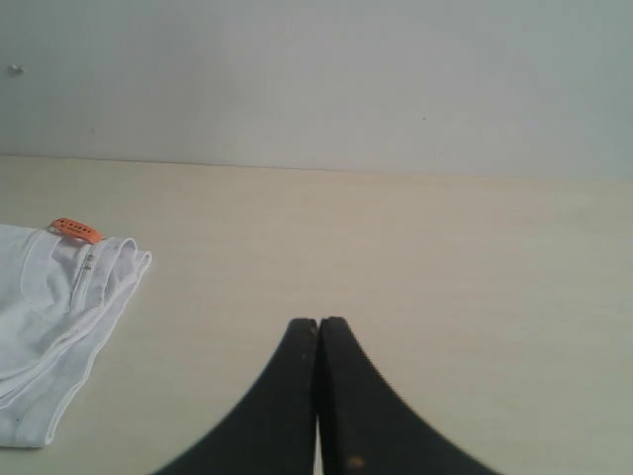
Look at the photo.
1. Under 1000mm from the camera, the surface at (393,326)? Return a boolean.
true
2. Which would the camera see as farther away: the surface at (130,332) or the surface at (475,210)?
surface at (475,210)
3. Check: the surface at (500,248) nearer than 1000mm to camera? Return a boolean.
true
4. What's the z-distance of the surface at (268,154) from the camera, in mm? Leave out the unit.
686
